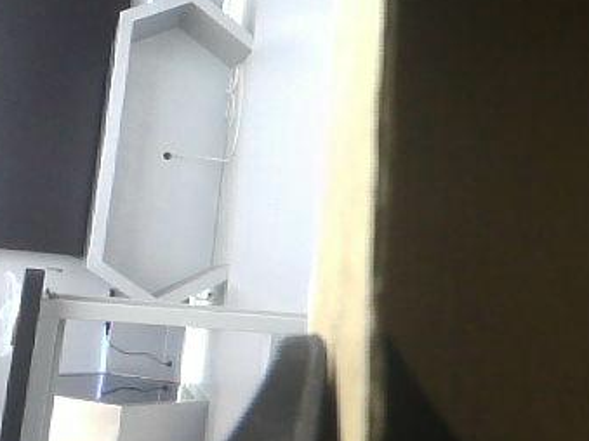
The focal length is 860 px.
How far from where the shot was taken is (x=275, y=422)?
0.092 meters

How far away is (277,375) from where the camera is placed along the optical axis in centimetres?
10.3

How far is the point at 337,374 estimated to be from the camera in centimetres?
10.7

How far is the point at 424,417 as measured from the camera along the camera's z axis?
0.301ft
